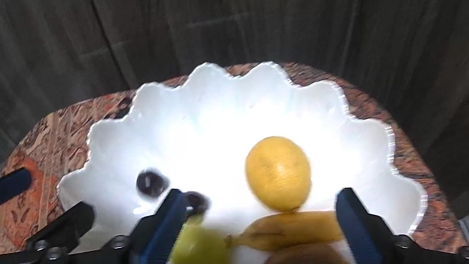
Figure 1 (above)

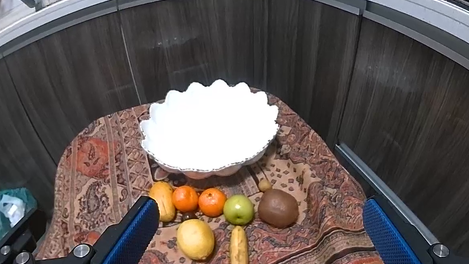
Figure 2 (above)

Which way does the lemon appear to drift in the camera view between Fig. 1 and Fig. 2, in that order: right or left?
left
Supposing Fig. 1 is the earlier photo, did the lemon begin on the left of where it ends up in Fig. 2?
no
